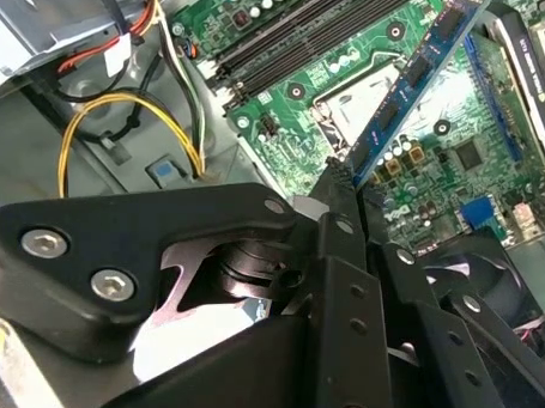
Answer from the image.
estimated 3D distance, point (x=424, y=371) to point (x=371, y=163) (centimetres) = 9
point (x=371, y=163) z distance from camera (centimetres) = 16
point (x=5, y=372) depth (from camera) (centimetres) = 8
